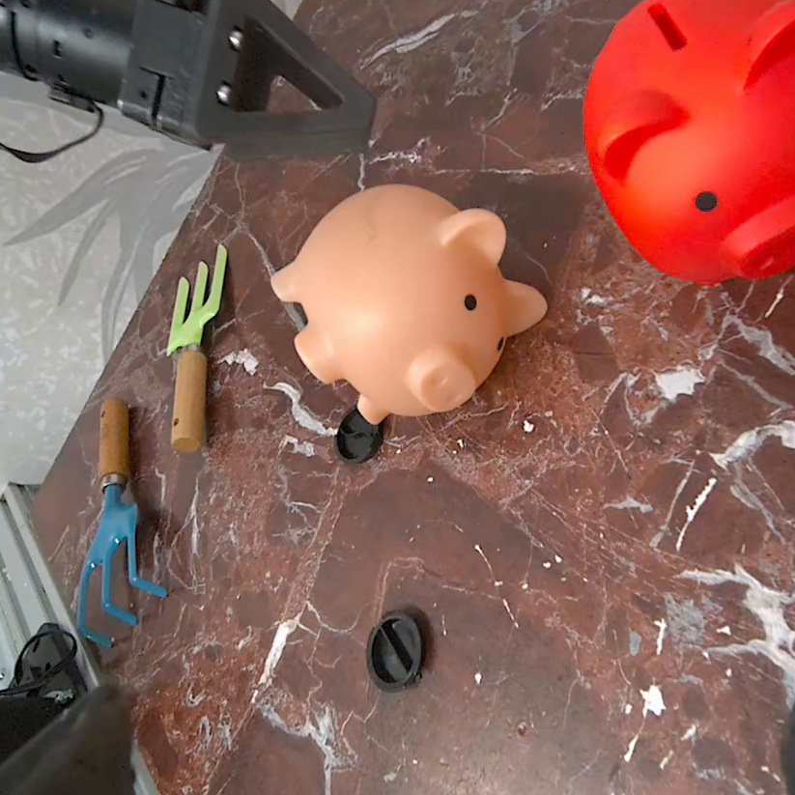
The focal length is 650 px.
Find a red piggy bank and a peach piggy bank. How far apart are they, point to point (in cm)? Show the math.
Red piggy bank: pixel (725, 111), depth ~ 22.2 cm
Peach piggy bank: pixel (410, 300), depth ~ 29.0 cm
Difference across the image ~ 12.5 cm
Depth difference = 29.0 - 22.2 = 6.8 cm
Total distance = sqrt(difference across the image**2 + depth difference**2) = sqrt(12.5**2 + 6.8**2) = 14.2 cm
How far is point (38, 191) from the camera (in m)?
0.637
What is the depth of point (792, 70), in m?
0.217
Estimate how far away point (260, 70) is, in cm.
29.6
